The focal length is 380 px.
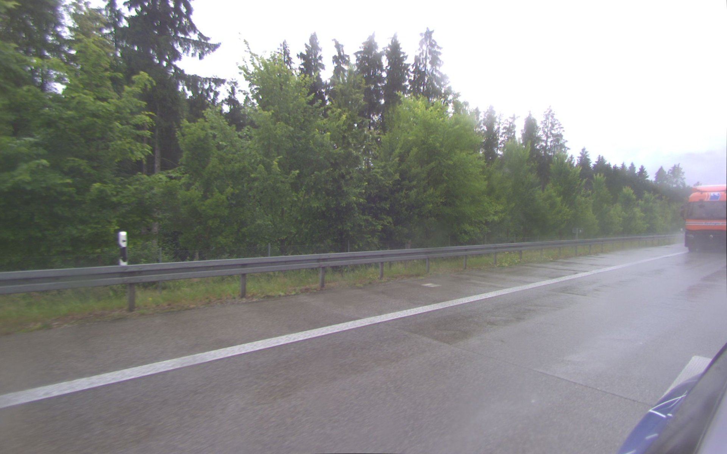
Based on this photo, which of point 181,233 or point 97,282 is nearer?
point 97,282

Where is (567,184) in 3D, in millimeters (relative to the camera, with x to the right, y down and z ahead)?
(14354, -2507, 25878)

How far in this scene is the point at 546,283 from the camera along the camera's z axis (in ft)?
30.3

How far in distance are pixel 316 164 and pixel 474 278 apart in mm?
5889

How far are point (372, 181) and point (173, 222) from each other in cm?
651

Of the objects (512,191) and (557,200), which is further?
(557,200)

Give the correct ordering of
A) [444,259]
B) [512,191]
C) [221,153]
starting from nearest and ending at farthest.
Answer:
[221,153]
[444,259]
[512,191]

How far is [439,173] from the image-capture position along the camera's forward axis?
1660cm

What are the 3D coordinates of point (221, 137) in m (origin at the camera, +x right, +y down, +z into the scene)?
(-4.28, -2.58, 11.77)

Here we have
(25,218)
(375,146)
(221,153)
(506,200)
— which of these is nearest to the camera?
(25,218)

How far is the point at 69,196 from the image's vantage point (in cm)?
856

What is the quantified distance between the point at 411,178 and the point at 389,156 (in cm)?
131

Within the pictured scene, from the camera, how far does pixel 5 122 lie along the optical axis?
7.19 meters

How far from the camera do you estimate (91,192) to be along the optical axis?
28.6 ft

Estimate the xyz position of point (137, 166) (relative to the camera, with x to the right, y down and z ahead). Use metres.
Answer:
(-5.59, -1.37, 9.50)

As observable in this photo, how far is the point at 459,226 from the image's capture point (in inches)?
653

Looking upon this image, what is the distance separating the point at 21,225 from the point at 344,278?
7.58m

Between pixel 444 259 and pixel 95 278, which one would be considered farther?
pixel 444 259

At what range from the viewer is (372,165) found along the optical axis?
518 inches

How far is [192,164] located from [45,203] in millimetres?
3279

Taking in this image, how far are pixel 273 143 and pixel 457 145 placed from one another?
28.6 feet

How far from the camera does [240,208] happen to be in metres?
10.9

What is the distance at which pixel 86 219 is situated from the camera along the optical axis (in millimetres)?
8579
